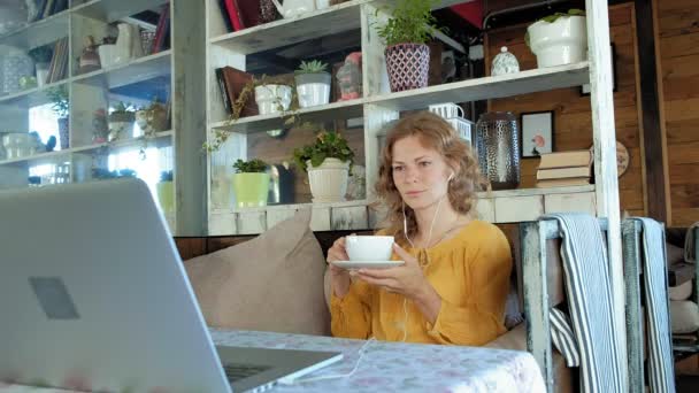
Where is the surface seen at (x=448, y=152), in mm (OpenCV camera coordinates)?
(257, -114, 1609)

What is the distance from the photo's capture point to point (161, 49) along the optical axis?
2900 millimetres

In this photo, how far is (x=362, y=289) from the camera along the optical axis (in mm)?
1582

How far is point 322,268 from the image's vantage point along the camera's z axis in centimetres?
184

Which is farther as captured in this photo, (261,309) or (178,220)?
(178,220)

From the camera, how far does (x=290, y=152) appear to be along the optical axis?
476 cm

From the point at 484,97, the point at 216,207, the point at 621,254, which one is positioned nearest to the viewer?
the point at 621,254

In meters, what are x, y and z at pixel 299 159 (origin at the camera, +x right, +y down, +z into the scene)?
(-0.18, -0.14, 2.26)

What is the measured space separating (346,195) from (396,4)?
0.73m

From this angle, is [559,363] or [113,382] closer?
[113,382]

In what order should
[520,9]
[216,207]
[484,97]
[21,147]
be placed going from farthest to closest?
[520,9]
[21,147]
[216,207]
[484,97]

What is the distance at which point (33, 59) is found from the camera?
358 centimetres

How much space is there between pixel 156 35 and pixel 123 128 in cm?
48

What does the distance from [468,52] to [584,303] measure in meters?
3.85

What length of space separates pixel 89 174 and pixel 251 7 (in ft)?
4.01

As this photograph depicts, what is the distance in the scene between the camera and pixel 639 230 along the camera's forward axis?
1.74 meters

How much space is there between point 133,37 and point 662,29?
3465mm

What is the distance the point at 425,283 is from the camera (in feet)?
4.28

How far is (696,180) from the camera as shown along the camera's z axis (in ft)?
13.6

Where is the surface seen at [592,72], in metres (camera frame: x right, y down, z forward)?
(0.66, -0.33, 1.68)

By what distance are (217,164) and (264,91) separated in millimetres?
370

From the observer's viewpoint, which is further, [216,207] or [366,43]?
[216,207]

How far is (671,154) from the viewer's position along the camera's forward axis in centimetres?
422
